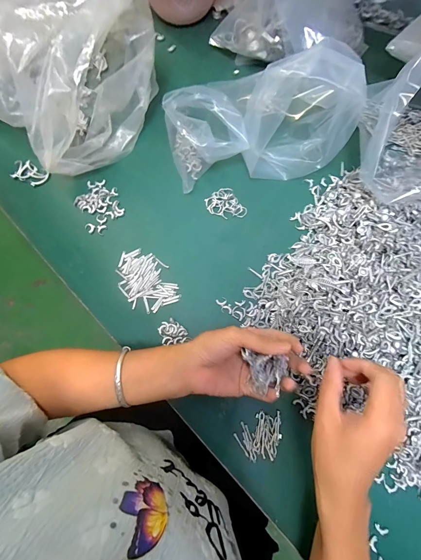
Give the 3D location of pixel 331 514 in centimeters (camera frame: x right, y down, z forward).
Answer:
(9.8, 19.0, 23.5)

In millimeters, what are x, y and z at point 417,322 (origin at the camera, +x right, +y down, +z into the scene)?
(242, 50, 339)

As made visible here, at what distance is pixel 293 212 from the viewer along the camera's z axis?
408mm

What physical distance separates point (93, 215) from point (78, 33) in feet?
0.666

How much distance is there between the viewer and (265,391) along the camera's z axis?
0.922ft

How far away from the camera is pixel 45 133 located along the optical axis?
35.7 centimetres

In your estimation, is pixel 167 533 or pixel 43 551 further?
pixel 167 533

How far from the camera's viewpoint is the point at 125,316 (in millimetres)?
382

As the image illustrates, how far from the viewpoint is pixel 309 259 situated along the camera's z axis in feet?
1.243

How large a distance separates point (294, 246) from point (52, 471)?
0.351 m

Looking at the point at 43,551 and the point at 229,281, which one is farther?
the point at 229,281

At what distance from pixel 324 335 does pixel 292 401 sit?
90 mm

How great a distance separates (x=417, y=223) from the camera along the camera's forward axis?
14.29 inches

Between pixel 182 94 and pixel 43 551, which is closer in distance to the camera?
pixel 43 551

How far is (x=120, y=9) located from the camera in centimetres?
32.6

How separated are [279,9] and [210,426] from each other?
55.6 centimetres

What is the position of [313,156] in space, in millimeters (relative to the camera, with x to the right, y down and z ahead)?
(143, -171, 401)

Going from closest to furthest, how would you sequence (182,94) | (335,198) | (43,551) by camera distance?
(43,551) → (182,94) → (335,198)

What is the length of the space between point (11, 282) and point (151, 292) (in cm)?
113.5

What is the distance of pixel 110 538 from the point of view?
0.179 meters

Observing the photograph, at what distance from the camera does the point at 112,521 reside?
0.188m

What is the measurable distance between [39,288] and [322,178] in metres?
1.131

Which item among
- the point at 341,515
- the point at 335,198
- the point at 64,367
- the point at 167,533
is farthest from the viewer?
the point at 335,198
